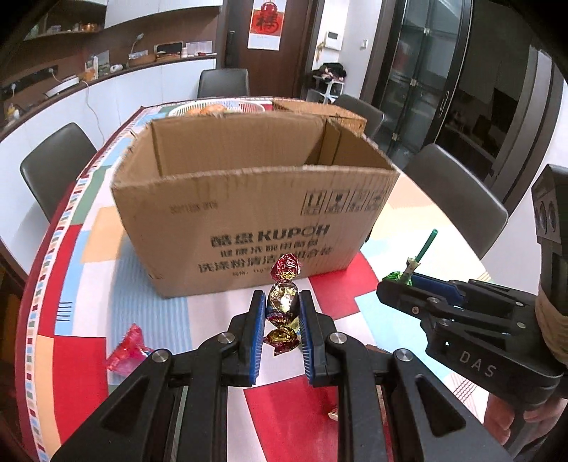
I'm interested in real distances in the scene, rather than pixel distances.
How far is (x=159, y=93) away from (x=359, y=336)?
80.42 inches

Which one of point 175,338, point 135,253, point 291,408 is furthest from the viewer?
point 135,253

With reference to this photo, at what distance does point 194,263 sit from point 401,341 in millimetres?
245

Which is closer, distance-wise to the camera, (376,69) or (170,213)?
(170,213)

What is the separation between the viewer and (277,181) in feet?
0.453

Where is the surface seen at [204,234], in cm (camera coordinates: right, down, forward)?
(-5.8, -0.6, 15.7)

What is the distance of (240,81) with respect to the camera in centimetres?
128.3

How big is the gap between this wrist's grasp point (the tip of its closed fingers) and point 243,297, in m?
0.114

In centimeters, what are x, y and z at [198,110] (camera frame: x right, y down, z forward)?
(-24.0, -38.0, 51.6)

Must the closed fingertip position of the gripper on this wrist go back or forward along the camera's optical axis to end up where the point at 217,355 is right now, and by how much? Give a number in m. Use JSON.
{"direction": "back", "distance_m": 0.064}

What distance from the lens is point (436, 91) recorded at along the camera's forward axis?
918 mm

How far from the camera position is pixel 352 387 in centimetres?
5.0

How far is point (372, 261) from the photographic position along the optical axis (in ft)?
0.965

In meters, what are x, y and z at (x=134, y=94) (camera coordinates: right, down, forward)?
(-1.227, -1.230, 1.194)

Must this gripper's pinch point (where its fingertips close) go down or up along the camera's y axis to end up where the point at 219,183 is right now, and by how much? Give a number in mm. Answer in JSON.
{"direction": "up", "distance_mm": 71}

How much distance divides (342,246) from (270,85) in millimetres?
2425

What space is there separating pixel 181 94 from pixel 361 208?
192.1cm

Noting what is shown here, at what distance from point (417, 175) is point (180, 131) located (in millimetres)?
658

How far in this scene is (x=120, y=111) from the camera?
1.236 m

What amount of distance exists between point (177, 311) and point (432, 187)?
698 millimetres

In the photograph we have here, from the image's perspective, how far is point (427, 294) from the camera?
0.111 metres

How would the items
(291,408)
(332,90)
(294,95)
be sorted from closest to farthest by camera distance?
(291,408) → (332,90) → (294,95)

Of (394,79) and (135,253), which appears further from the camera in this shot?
(394,79)

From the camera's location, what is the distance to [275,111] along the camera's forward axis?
0.235 meters

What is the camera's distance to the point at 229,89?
4.203 feet

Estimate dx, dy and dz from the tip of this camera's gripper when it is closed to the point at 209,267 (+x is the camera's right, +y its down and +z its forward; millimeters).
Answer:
(-66, -11, 60)

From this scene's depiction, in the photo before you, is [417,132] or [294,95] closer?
[417,132]
